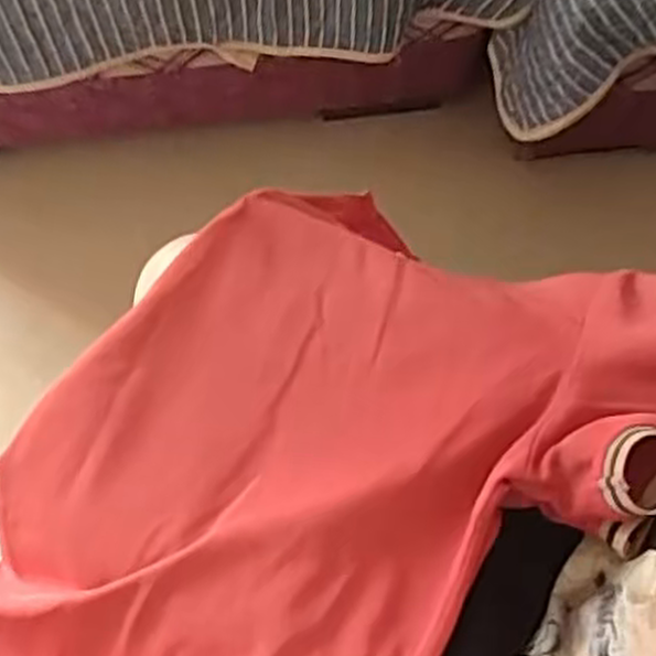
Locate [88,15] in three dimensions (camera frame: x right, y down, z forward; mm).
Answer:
(-209, -270, 776)

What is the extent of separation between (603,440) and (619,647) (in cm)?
9.8

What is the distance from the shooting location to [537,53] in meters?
0.854

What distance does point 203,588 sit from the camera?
1.397 ft

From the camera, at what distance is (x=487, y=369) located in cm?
47.0

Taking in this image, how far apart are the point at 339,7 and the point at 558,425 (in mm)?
495

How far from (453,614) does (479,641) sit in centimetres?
3.0

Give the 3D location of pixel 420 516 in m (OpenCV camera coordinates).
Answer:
(0.046, 0.095, 0.437)

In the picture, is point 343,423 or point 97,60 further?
point 97,60

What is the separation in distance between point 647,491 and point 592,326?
11.2 cm

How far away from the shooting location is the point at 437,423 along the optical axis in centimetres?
46.0

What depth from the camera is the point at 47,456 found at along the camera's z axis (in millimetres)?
456

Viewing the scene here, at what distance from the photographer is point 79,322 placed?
3.347 feet

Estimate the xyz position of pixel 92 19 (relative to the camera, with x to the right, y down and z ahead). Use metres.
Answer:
(-0.208, -0.269, 0.780)

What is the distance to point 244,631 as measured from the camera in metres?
0.418

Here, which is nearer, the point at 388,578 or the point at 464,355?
the point at 388,578

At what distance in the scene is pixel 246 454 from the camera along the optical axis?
45.8 centimetres

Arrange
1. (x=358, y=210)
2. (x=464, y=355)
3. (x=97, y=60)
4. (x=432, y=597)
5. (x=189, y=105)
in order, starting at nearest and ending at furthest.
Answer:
1. (x=432, y=597)
2. (x=464, y=355)
3. (x=358, y=210)
4. (x=97, y=60)
5. (x=189, y=105)

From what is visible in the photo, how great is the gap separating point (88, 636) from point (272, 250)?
0.786 feet

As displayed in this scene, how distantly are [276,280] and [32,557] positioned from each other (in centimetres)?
20.8

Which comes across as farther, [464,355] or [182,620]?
[464,355]

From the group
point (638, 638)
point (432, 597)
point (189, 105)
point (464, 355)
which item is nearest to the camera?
point (638, 638)

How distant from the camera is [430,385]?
0.474 meters
